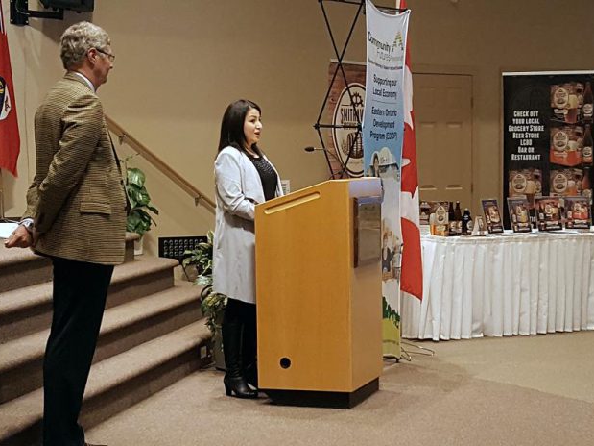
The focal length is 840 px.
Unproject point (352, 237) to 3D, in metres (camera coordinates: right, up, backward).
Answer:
(0.25, -0.07, -3.85)

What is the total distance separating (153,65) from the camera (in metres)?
6.21

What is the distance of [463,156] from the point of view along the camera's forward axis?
765cm

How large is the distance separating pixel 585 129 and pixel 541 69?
1338 millimetres

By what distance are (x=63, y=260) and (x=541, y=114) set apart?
15.2 feet

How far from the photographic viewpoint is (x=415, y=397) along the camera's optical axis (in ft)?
13.6

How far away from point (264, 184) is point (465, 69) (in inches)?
156

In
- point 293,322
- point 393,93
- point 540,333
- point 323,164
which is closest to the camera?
point 293,322

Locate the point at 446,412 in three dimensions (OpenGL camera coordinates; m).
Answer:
(0.69, -0.88, -3.89)

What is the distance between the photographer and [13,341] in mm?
3761

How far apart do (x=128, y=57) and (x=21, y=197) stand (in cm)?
127

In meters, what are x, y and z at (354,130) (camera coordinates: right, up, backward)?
(0.42, 0.67, -6.10)

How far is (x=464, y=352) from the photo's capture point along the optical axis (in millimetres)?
5223

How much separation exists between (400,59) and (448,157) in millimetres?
2874

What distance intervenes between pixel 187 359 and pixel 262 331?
80 centimetres

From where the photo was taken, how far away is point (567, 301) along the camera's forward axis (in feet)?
19.1

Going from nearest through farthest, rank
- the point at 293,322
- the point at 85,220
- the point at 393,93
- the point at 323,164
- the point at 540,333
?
the point at 85,220 < the point at 293,322 < the point at 393,93 < the point at 540,333 < the point at 323,164

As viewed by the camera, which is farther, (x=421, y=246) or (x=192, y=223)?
(x=192, y=223)

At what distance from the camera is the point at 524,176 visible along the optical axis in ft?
21.6

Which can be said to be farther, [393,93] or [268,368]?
[393,93]

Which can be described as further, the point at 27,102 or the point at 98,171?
the point at 27,102

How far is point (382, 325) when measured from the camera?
454 cm

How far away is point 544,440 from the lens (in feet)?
11.4
